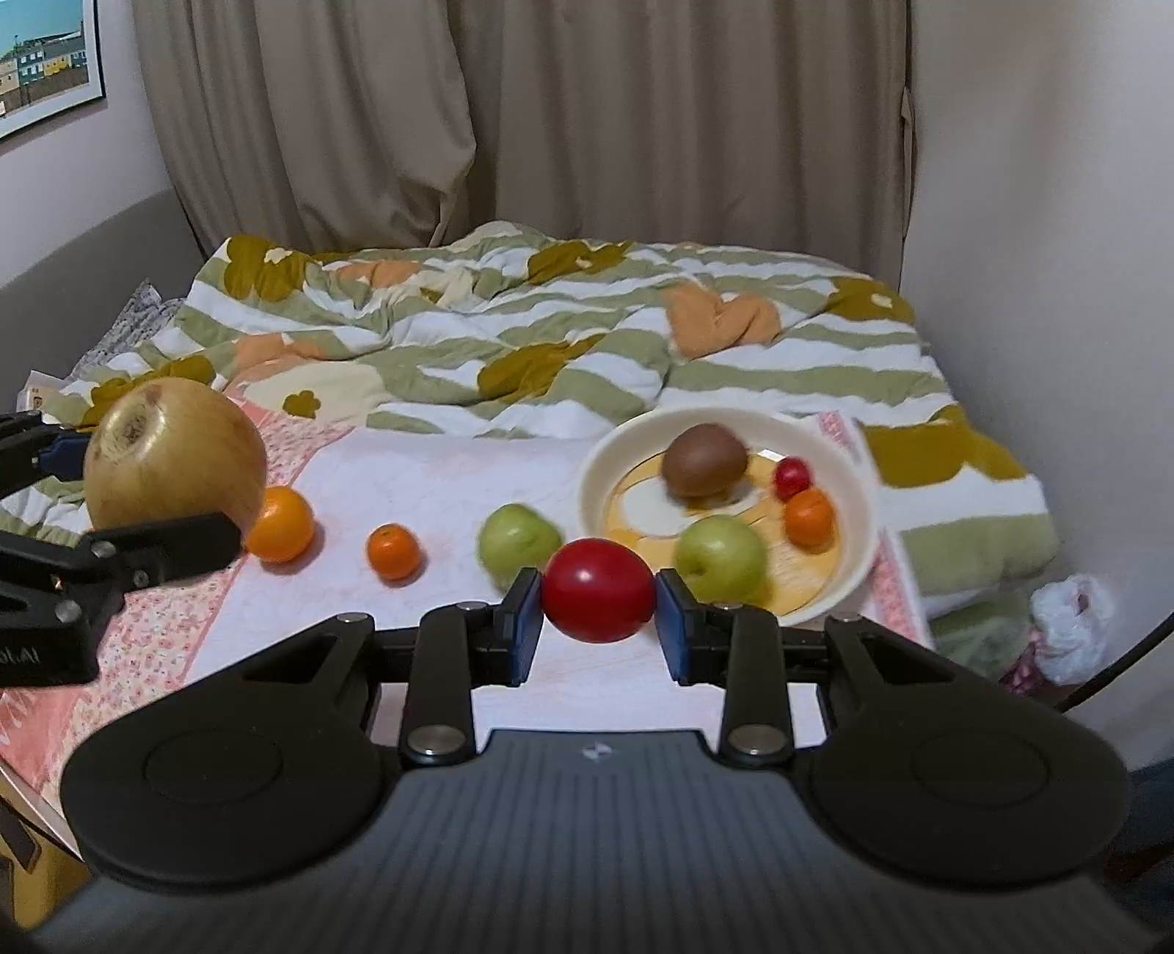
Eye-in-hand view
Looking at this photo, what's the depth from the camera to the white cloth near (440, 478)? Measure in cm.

42.2 centimeters

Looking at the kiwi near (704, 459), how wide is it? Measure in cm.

5.9 centimeters

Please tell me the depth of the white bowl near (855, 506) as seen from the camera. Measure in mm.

340 millimeters

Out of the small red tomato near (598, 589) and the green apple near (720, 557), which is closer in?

The small red tomato

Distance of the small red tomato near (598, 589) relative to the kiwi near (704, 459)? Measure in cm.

24.7 centimeters

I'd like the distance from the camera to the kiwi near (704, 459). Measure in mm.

364 millimeters

